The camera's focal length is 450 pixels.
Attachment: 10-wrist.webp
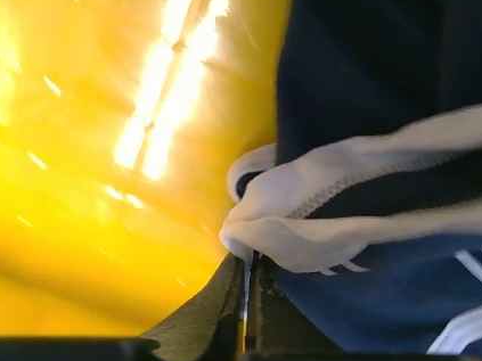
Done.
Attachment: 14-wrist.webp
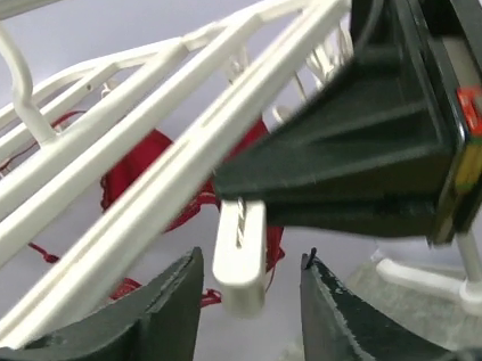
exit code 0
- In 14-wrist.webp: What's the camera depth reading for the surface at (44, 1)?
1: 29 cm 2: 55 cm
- 1
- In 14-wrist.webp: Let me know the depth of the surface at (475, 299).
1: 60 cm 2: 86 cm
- 1
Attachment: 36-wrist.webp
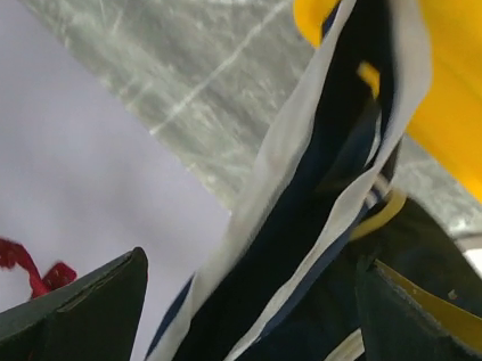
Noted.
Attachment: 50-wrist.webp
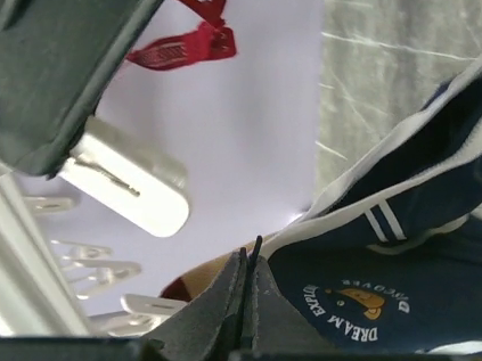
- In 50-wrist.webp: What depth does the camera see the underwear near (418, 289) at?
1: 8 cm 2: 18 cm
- 2
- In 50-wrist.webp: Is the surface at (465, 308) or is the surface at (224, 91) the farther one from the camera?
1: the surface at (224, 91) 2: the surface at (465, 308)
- 1
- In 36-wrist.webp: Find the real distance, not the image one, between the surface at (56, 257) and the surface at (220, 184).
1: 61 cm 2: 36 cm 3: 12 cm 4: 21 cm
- 4
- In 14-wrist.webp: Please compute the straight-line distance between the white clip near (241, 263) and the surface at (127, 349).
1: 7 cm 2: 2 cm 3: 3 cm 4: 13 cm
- 1
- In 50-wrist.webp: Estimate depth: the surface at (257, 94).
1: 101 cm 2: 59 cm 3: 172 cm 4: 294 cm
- 2
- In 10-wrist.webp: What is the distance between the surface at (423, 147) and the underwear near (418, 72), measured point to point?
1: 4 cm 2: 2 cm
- 2
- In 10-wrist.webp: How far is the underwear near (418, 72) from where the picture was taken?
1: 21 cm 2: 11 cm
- 2
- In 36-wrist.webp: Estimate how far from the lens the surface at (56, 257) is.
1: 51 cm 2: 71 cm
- 1
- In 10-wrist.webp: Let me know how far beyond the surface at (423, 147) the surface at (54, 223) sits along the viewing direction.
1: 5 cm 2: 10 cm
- 1
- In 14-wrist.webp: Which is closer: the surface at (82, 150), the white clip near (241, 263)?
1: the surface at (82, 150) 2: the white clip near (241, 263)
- 2
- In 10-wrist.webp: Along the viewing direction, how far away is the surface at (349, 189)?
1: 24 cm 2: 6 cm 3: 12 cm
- 3
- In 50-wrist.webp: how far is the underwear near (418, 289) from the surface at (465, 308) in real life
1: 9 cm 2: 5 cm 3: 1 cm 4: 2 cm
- 4
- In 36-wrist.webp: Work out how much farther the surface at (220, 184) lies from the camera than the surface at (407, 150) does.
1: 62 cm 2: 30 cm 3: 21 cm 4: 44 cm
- 3
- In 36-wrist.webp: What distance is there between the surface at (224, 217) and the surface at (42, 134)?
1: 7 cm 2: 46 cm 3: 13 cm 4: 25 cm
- 4
